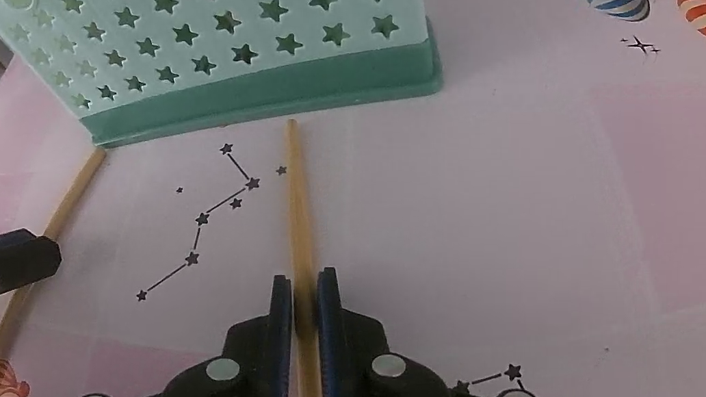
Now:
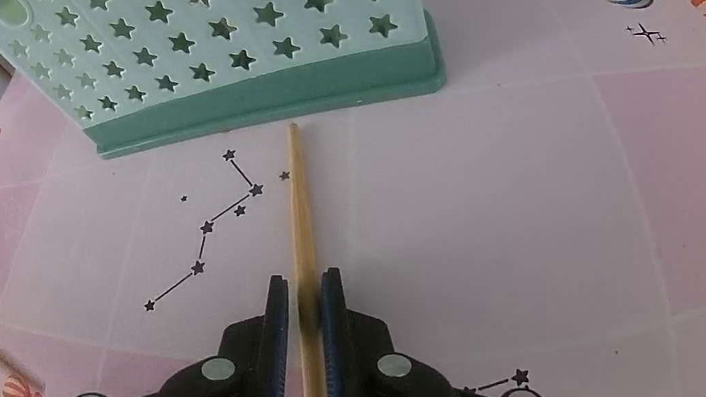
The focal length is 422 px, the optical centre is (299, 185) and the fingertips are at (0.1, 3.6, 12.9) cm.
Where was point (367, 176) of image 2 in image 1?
[367, 172]
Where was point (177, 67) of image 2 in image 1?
[179, 58]
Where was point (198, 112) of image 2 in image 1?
[197, 105]
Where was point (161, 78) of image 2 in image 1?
[162, 69]
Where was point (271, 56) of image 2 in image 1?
[274, 52]
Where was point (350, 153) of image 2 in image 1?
[347, 151]
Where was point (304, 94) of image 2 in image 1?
[304, 91]
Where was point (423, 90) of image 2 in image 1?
[420, 92]
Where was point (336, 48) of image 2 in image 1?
[338, 47]
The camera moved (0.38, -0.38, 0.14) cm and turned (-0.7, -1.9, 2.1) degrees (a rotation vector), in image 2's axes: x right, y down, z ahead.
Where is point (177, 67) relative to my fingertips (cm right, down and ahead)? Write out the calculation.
In image 1: (179, 58)
Lens distortion: too large to triangulate
Depth ≈ 16.0 cm
Right of the camera ≈ -4.9 cm
Down from the camera ≈ -4.7 cm
Offset = (right, down, depth) - fingertips = (-4.9, -4.7, 16.0) - (0.1, 3.6, 12.9) = (-5.0, -8.3, 3.1) cm
Would the fingertips close on that exact spot? no
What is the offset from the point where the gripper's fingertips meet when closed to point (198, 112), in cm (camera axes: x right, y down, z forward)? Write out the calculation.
In image 1: (197, 105)
Lens distortion: too large to triangulate
Depth ≈ 18.1 cm
Right of the camera ≈ -4.5 cm
Down from the camera ≈ -3.2 cm
Offset = (right, down, depth) - fingertips = (-4.5, -3.2, 18.1) - (0.1, 3.6, 12.9) = (-4.6, -6.8, 5.2) cm
Would the fingertips close on that exact spot? no
